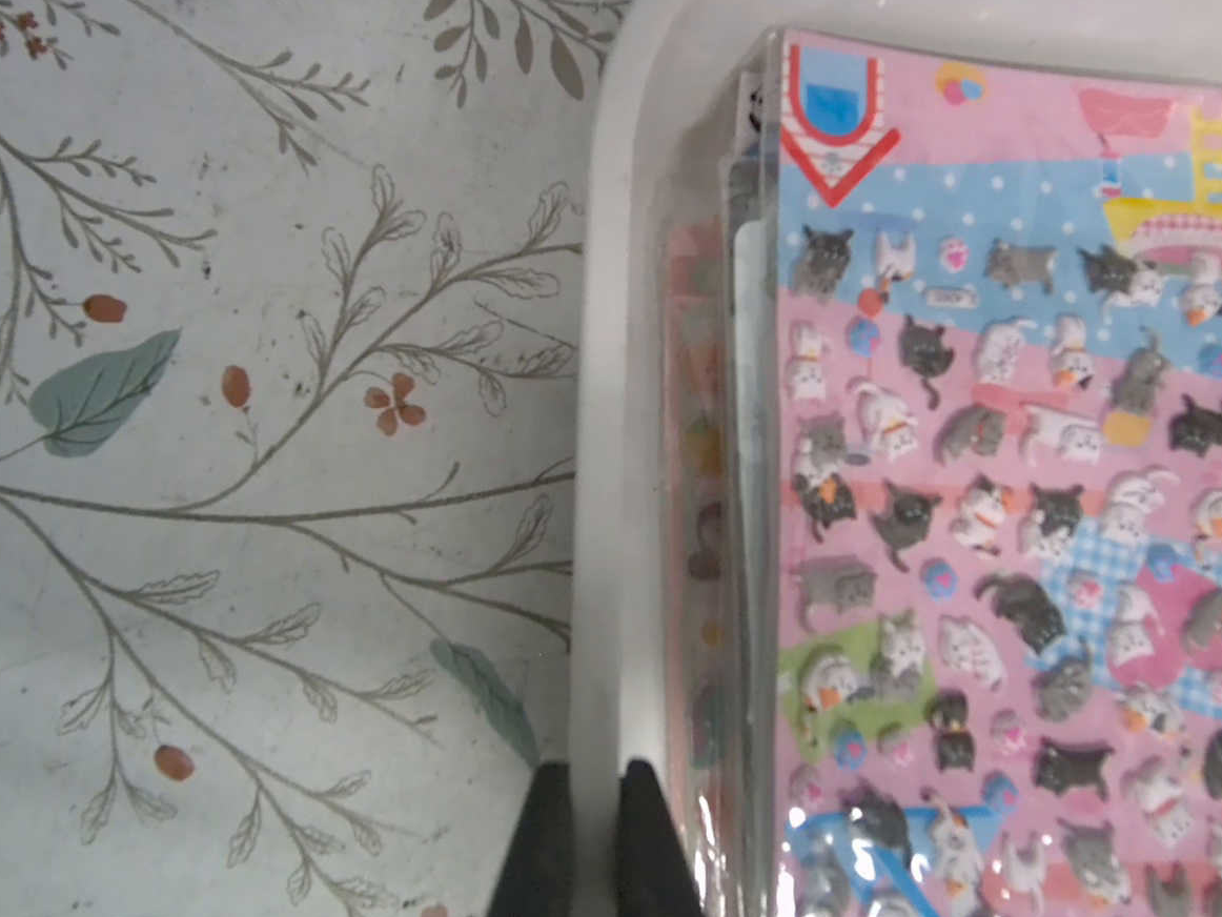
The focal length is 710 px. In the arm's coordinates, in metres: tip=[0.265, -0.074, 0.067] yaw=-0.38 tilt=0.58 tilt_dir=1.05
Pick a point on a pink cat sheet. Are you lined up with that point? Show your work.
Pink cat sheet: at (1027, 774)
Going straight down, the gripper lands at: (566, 685)
Error right in the image ~ 0.072 m
Error up in the image ~ -0.005 m
Image right, in the arm's axes = (cos(yaw), sin(yaw)) = (cos(-0.38), sin(-0.38)) = (0.929, -0.371)
Image up, in the arm's axes = (-sin(yaw), cos(yaw)) = (0.371, 0.929)
Move = error right * image right + error up * image up = 0.072 * (0.929, -0.371) + (-0.005) * (0.371, 0.929) = (0.065, -0.031) m
Target = tip + move = (0.265, -0.074) + (0.065, -0.031) = (0.330, -0.105) m
Distance to move = sqrt(0.065**2 + (-0.031)**2) = 0.072 m
Lined up (within 0.02 m)? 0.072 >= 0.02, so no
